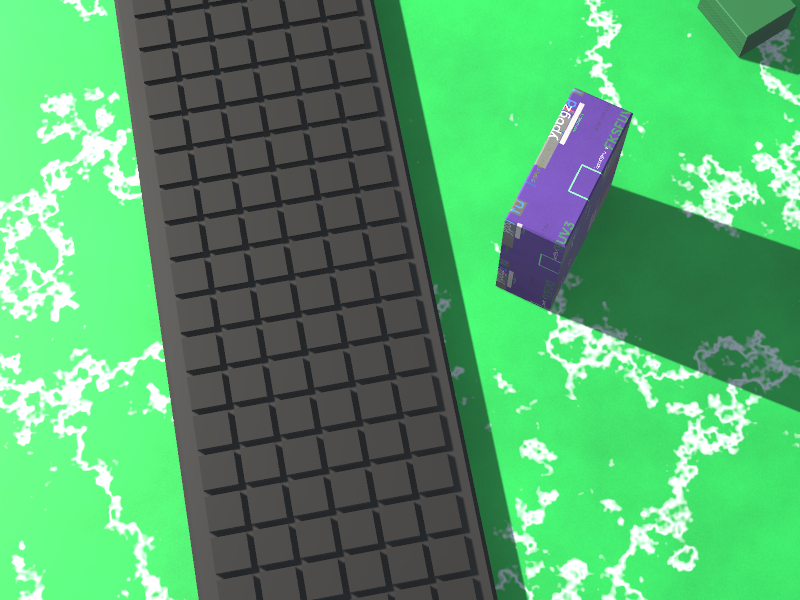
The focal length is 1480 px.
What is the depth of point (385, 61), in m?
0.740
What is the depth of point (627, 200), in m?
0.728
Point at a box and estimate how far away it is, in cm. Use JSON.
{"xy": [561, 198], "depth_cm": 63.6}
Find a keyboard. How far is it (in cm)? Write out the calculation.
Pixel: (297, 307)
Opposite edges: (159, 320), (431, 282)
Size in the image = sqrt((431 - 159)^2 + (320 - 282)^2) = 275 px
True size: about 12.9 cm
Distance from the camera = focal length * true size / size in the image = 1480 * 12.9 / 275 = 69.4 cm
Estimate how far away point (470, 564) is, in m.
0.657
